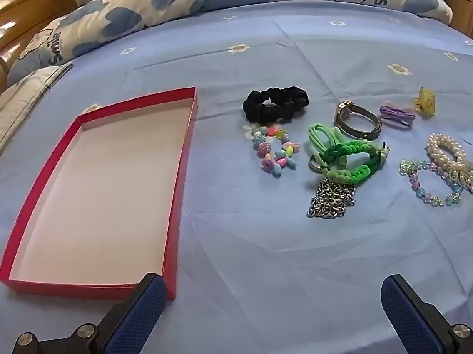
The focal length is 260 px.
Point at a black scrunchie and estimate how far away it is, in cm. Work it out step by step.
Location: (289, 101)
Edges: (243, 110), (308, 101)
Apparent size = sqrt((308 - 243)^2 + (110 - 101)^2) = 66 px
Real size: about 8.2 cm
Distance from the camera = focal length * real size / apparent size = 260 * 8.2 / 66 = 32.3 cm
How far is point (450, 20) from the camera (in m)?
0.85
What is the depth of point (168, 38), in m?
0.55
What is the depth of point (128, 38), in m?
0.62
